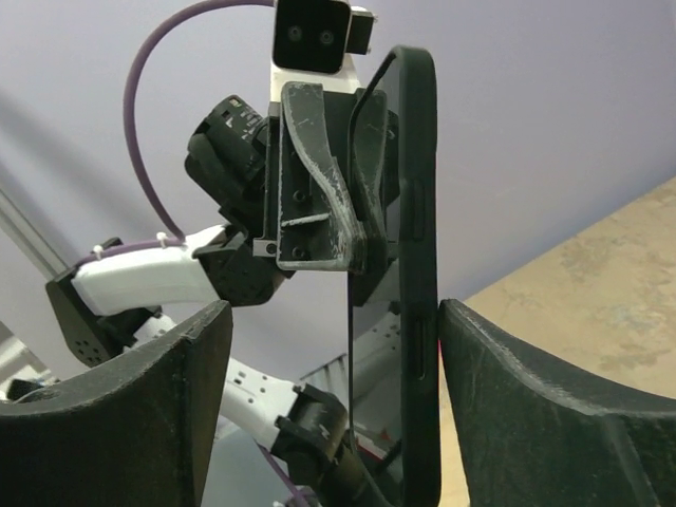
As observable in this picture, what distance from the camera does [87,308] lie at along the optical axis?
472 millimetres

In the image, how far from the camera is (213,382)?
12.6cm

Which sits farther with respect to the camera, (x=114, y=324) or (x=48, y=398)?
(x=114, y=324)

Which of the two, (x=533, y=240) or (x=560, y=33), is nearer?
(x=560, y=33)

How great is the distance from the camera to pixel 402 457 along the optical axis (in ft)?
0.425

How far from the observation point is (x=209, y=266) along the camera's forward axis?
1.267 ft

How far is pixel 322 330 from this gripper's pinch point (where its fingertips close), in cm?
67.4

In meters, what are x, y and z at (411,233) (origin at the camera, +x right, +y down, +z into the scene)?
(0.021, -0.006, 0.132)

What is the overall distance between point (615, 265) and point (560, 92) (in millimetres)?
289

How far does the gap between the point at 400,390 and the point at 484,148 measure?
26.93 inches

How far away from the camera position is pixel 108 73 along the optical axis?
0.652 metres

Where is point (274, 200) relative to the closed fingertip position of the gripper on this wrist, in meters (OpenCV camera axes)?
(-0.036, -0.048, 0.117)

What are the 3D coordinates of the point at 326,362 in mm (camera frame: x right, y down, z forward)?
(-20, 200, 837)

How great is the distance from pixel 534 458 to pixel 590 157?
2.694 ft

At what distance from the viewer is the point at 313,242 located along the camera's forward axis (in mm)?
231

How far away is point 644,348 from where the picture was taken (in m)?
0.515

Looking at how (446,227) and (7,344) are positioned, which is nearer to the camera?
(446,227)

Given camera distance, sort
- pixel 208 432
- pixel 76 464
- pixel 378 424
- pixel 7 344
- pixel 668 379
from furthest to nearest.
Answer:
pixel 7 344, pixel 668 379, pixel 378 424, pixel 208 432, pixel 76 464

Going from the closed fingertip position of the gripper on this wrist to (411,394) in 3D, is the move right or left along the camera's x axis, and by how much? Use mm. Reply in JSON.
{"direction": "right", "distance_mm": 22}

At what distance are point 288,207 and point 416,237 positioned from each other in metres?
0.122

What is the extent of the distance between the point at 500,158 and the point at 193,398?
0.737 meters

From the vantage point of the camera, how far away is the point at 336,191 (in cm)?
20.1

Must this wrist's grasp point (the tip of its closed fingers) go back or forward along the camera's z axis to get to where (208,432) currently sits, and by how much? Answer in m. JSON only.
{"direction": "back", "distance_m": 0.029}

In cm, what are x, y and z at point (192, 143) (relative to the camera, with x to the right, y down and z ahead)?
(-10.5, -8.0, 33.3)

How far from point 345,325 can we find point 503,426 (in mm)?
730

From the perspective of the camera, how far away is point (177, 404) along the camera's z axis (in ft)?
0.323

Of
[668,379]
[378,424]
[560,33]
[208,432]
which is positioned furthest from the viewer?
[560,33]
